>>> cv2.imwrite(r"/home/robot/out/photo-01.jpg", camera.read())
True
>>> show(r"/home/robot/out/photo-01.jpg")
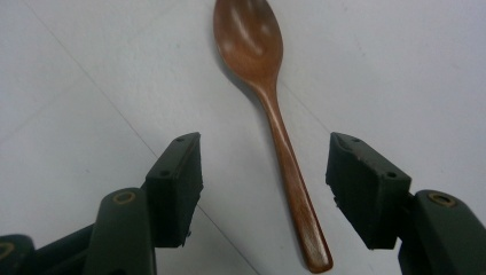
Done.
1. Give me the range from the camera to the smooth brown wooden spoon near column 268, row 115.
It's about 6.1 inches away.
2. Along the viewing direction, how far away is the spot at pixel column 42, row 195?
Depth: 6.2 inches.
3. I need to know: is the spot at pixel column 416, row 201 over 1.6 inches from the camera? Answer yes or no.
yes
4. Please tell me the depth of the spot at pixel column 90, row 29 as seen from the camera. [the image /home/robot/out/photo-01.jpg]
Approximately 6.6 inches.
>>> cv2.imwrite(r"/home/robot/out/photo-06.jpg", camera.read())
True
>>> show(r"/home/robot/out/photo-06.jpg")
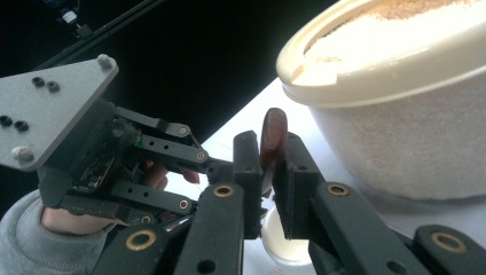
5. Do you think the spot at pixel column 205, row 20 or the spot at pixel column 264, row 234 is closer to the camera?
Going with the spot at pixel column 264, row 234.
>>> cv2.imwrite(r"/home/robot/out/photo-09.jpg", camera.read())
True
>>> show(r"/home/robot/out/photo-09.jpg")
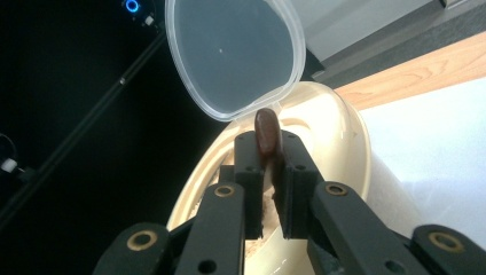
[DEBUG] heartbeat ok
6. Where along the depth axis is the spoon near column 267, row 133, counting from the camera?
Somewhere near 3.5 inches.
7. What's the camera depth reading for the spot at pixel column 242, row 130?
Roughly 9.8 inches from the viewpoint.
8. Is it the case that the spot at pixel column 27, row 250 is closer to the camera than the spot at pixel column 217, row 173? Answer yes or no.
no
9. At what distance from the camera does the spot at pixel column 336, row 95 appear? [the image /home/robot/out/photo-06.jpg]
Approximately 6.1 inches.
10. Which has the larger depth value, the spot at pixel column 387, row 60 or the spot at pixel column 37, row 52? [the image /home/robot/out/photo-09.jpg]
The spot at pixel column 387, row 60 is deeper.
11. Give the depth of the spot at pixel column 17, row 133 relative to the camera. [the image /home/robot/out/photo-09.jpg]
I'd say 35.9 inches.
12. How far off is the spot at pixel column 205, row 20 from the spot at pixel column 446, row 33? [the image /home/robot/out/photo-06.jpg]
Around 45.0 inches, point to point.
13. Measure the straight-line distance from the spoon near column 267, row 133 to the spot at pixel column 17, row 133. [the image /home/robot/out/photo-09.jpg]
Roughly 46.2 inches in a straight line.
